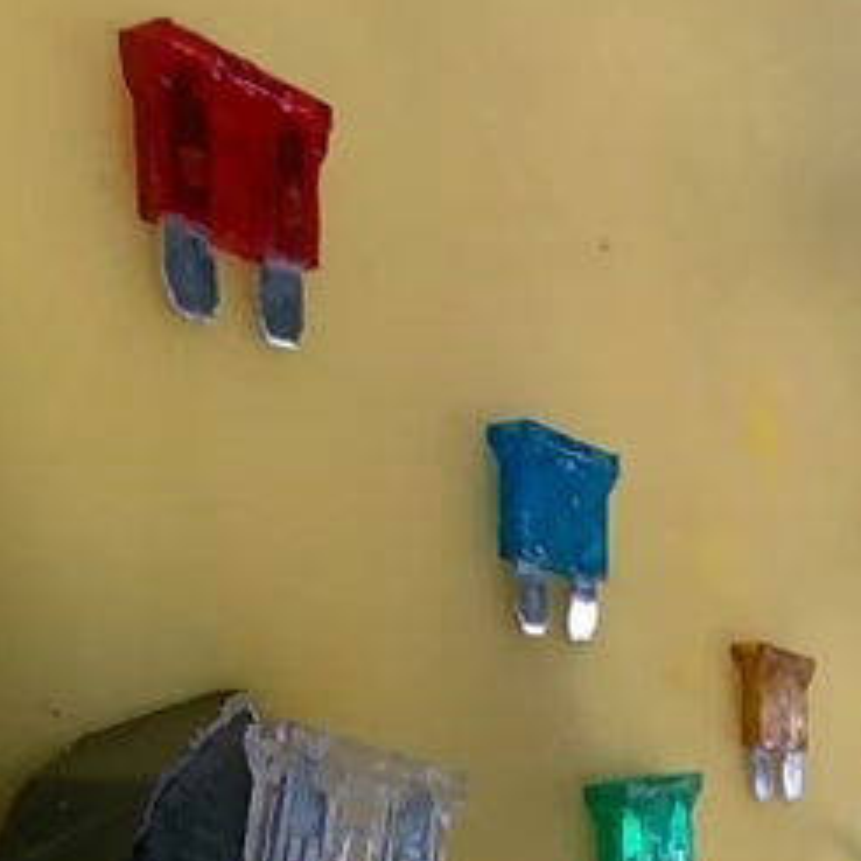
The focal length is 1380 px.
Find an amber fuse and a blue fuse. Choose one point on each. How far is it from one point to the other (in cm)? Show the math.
Amber fuse: at (771, 705), depth ≈ 17.5 cm
Blue fuse: at (551, 505), depth ≈ 13.6 cm
Difference across the image ≈ 3.8 cm
Depth difference = 17.5 - 13.6 = 3.9 cm
Total distance = √(difference across the image² + depth difference²) = √(3.8² + 3.9²) = 5.4 cm
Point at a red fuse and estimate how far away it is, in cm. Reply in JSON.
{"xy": [225, 152], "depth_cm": 10.2}
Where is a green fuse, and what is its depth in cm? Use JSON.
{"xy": [642, 834], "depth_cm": 14.0}
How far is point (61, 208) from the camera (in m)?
0.093
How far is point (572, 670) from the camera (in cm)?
13.9
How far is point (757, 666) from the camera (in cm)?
17.4
